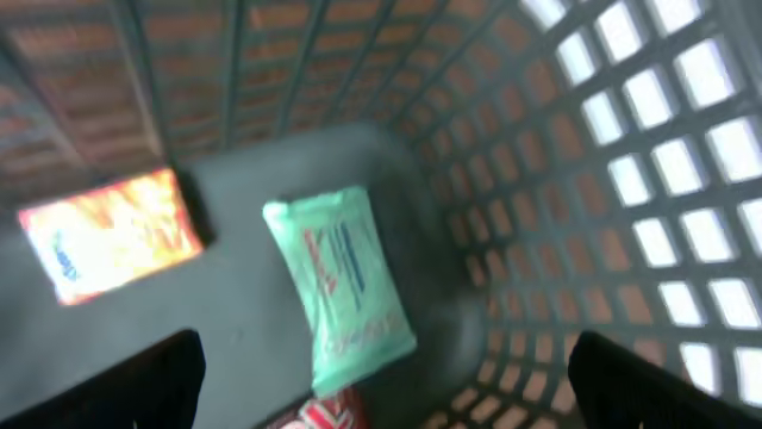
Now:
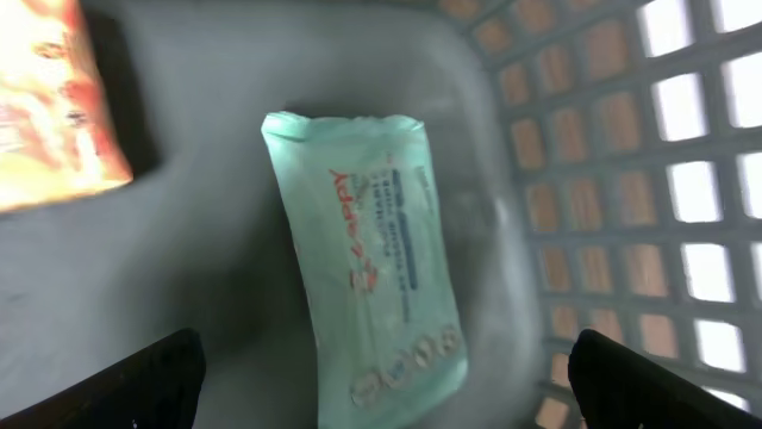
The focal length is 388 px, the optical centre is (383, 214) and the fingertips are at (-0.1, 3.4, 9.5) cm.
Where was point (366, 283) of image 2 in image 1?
[327, 289]
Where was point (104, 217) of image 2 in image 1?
[193, 269]
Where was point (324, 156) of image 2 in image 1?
[298, 221]
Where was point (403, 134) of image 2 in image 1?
[348, 198]
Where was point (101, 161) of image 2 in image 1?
[190, 243]
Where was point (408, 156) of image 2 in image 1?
[353, 211]
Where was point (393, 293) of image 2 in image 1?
[347, 294]
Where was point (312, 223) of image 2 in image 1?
[295, 259]
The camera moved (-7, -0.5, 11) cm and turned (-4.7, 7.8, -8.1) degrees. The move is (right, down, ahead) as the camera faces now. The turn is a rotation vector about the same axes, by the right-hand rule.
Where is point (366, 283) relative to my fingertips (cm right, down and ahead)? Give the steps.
Match in image 1: (327, 289)
Lens distortion: small
Without the rotation = (327, 289) rotated by (4.7, -7.8, 8.1) degrees = (265, 246)
Parallax in x = 265 - 366 = -101 px
Pixels from centre = 265 - 383 = -118 px
Depth = (focal length · move right - pixels from centre · move ahead) / parallax = (388 · (-7) - (-118) · 11) / (-101) = (-2716 - (-1298)) / (-101) = -1418 / (-101) = 14.0 cm
Right of the camera = (x - centre x) · depth / focal length = (366 - 383) · 14.0 / 388 = -0.6 cm
Down from the camera = (y - centre y) · depth / focal length = (283 - 214) · 14.0 / 388 = 2.5 cm
From the fingertips = (right, down, depth) - fingertips = (-0.6, 2.5, 14.0) - (-0.1, 3.4, 9.5) = (-0.5, -0.9, 4.5) cm
Between the fingers? no
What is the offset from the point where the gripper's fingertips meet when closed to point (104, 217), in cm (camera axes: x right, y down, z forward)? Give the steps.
Match in image 1: (193, 269)
Lens distortion: small, but the point shifts too little to triangulate reliably
Estimated depth ≈ 12.2 cm
Right of the camera = (x - centre x) · depth / focal length = (104 - 383) · 12.2 / 388 = -8.8 cm
Down from the camera = (y - centre y) · depth / focal length = (217 - 214) · 12.2 / 388 = 0.1 cm
From the fingertips = (right, down, depth) - fingertips = (-8.8, 0.1, 12.2) - (-0.1, 3.4, 9.5) = (-8.7, -3.3, 2.7) cm
Between the fingers? no
